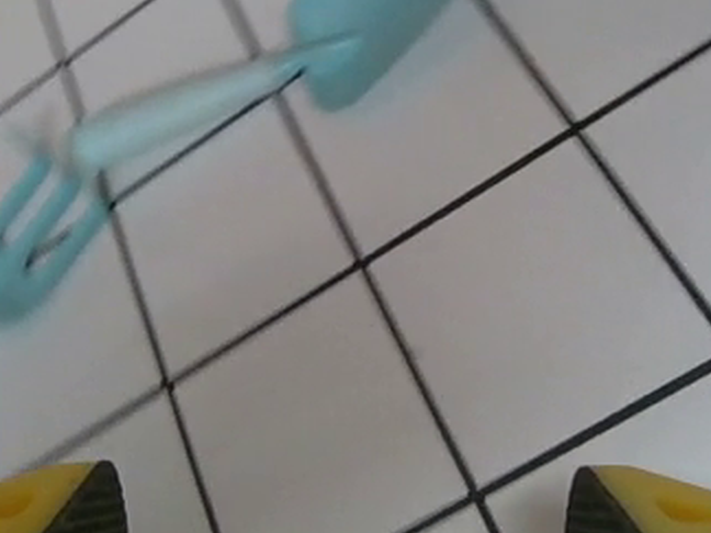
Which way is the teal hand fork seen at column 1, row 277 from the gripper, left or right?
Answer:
Left.
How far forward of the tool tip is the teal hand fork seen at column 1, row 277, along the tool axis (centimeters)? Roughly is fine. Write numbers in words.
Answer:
Twenty-nine centimetres.
